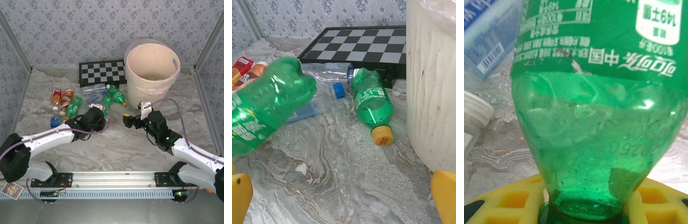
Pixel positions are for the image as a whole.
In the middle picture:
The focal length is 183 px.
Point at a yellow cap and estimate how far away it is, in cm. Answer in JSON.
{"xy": [382, 136], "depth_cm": 26.2}
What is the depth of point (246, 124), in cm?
17.7
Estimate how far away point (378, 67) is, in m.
0.397
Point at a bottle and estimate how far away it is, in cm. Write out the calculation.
Position in the image: (259, 114)
Edges: (236, 91), (272, 133)
Size in the image = √((272 − 236)² + (133 − 91)²) = 55 px
Real size ≈ 5.5 cm
Depth = focal length × real size / size in the image = 183 × 5.5 / 55 = 18.3 cm
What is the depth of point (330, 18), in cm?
58.9
